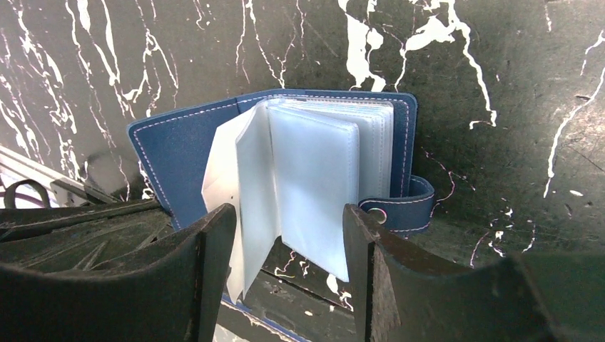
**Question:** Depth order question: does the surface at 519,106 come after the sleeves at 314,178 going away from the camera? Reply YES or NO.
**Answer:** NO.

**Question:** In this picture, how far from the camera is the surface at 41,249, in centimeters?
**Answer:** 14.0

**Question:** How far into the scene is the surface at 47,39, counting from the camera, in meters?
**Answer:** 0.271

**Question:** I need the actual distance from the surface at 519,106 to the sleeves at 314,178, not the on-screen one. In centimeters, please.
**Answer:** 9.4

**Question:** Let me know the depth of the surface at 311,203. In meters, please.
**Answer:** 0.169

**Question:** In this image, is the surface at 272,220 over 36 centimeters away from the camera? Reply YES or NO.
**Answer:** NO.

